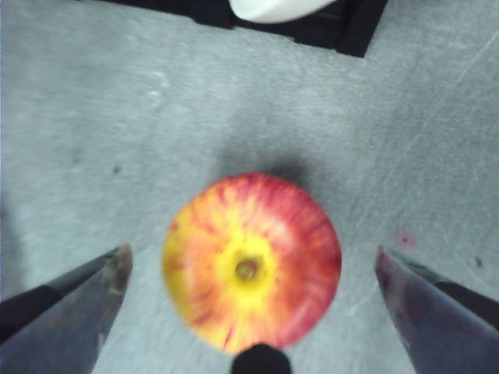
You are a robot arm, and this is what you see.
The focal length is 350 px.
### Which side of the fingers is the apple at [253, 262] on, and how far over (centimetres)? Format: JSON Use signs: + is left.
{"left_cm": 0.1}

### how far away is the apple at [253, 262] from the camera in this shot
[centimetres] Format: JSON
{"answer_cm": 12.6}

